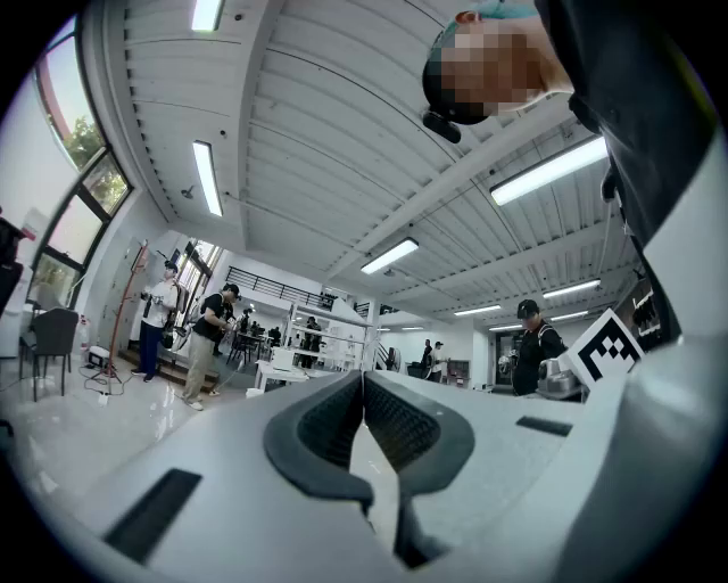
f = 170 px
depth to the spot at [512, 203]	1.53m
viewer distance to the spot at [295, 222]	2.48m
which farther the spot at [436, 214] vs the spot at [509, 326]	the spot at [509, 326]
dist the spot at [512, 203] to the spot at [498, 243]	0.81m
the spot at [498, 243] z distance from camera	2.20m
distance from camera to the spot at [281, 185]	1.85m
